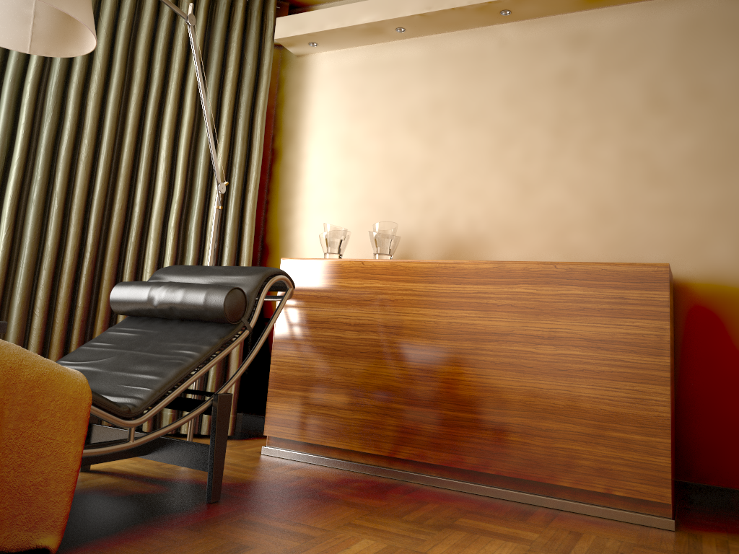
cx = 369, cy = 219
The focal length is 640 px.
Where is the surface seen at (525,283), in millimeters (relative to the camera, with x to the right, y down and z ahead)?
(607, 248, 2489)

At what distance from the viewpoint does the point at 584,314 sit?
7.76ft

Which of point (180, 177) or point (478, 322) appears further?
point (180, 177)

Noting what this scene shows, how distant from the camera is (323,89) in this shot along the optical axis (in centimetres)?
366

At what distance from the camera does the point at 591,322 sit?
2.35 meters

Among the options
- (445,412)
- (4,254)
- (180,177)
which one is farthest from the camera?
(180,177)

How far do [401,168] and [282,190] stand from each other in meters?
0.75

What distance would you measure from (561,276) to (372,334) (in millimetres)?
831

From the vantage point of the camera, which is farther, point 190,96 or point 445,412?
point 190,96

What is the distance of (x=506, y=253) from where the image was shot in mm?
2996

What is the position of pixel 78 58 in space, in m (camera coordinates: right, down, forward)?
(-1.49, -0.83, 3.27)

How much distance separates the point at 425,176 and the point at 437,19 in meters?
0.80

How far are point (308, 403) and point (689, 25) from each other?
2375 millimetres

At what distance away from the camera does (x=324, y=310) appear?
2872 millimetres

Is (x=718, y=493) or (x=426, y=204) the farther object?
(x=426, y=204)

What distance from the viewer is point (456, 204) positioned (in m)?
3.16

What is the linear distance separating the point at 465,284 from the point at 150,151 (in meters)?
1.83

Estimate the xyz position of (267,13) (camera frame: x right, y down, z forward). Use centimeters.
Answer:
(-59, -119, 367)

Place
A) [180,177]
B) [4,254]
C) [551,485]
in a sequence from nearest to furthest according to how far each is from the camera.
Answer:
[551,485] < [4,254] < [180,177]

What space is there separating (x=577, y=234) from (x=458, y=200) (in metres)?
0.60

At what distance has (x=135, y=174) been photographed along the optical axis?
11.1ft

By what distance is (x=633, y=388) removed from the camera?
2.25 meters

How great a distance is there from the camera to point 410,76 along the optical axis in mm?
3419
